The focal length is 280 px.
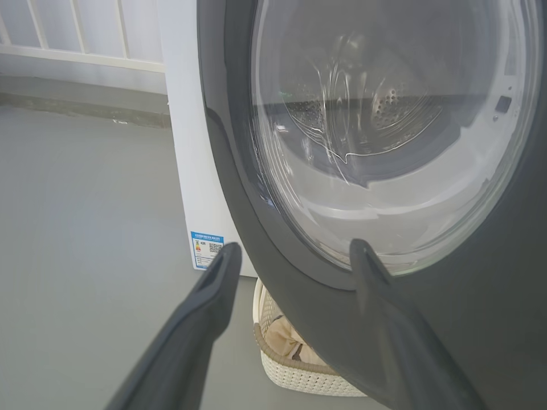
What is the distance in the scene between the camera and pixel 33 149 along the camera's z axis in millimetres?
1018

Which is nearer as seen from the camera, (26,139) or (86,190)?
(86,190)

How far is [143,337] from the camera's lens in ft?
1.75

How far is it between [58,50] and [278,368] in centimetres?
134.7

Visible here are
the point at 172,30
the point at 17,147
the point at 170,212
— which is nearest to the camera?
the point at 172,30

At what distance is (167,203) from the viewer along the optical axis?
33.04 inches

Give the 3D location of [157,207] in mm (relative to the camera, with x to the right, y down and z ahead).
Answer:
(-320, 7, 824)

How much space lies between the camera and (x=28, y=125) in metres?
1.15

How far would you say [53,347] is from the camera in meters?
0.51

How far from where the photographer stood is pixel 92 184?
0.89 metres

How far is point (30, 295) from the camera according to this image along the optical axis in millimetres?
589

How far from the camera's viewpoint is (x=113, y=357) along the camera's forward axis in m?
0.51

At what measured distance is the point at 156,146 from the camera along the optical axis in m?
1.11

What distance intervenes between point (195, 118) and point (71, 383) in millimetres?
459

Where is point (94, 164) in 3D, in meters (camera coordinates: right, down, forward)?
(-0.579, -0.133, 0.974)

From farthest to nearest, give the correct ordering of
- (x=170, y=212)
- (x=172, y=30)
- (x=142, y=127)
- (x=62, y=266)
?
(x=142, y=127) > (x=170, y=212) > (x=62, y=266) > (x=172, y=30)

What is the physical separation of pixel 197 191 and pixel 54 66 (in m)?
1.16

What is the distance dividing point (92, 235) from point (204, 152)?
446mm

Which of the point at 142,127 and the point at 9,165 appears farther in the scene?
the point at 142,127

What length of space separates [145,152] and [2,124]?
0.59 m

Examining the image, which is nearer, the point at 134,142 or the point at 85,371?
the point at 85,371

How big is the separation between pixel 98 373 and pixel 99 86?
1163 mm

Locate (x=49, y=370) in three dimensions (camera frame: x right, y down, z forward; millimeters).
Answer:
(-362, 268, 484)
